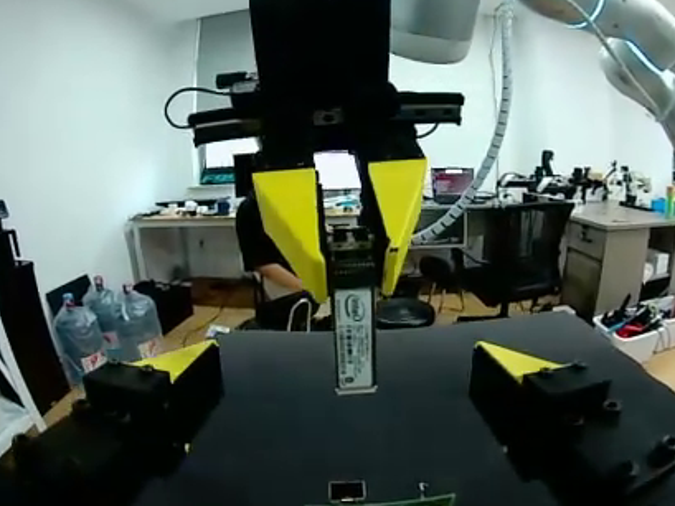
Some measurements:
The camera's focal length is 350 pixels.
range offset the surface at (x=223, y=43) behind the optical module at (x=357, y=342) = 2.690 metres
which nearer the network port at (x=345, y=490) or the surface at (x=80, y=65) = the network port at (x=345, y=490)
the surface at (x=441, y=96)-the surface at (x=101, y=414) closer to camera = the surface at (x=101, y=414)
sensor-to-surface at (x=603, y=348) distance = 0.427 metres
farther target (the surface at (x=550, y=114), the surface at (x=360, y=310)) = the surface at (x=550, y=114)
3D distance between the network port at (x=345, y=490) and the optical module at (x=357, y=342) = 0.082 metres
